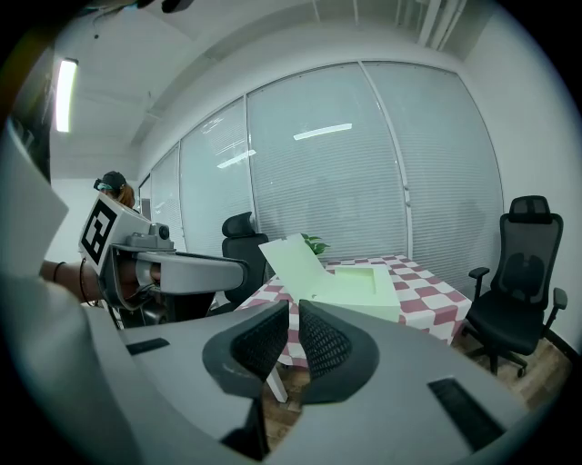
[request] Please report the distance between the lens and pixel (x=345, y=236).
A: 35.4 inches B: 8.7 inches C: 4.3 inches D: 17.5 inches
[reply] A: 35.4 inches
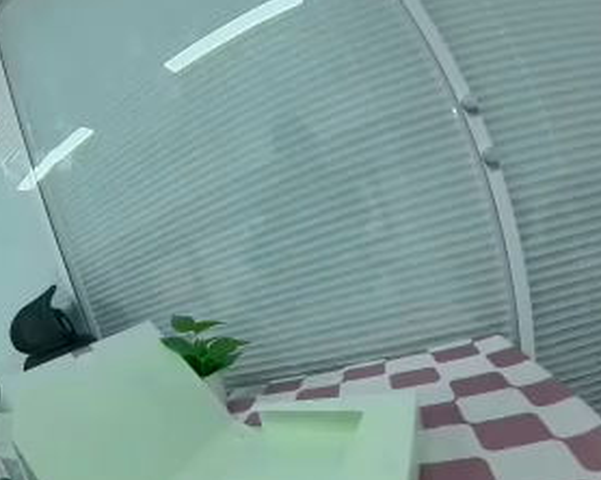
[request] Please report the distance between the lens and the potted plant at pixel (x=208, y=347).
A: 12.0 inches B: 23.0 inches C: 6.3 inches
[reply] B: 23.0 inches
